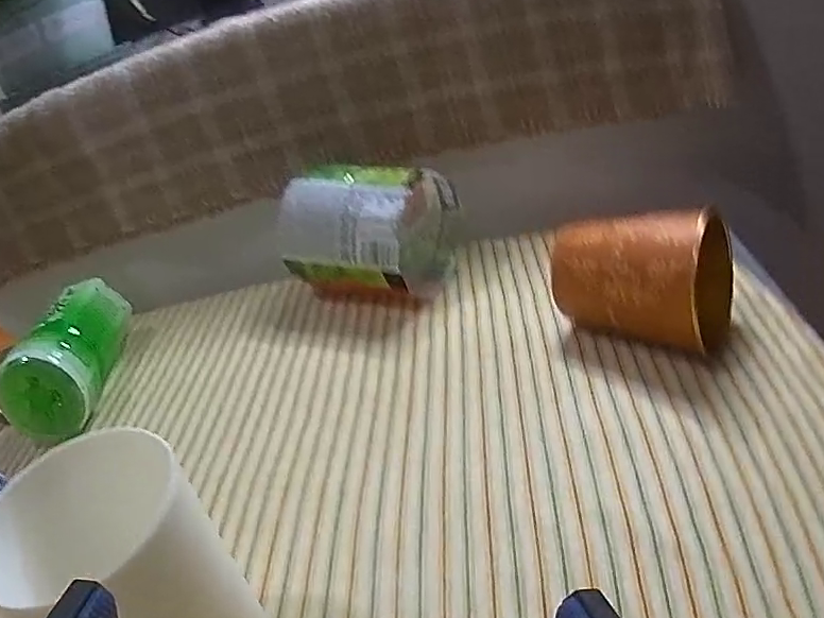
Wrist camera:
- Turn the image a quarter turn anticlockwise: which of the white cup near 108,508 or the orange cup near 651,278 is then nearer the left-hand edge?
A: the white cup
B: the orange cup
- B: the orange cup
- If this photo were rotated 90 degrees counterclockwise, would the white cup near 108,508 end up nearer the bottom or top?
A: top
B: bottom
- B: bottom
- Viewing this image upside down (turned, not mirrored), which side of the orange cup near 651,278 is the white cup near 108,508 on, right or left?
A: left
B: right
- B: right
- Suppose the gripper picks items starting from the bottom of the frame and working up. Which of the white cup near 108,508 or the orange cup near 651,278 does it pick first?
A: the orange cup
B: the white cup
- B: the white cup
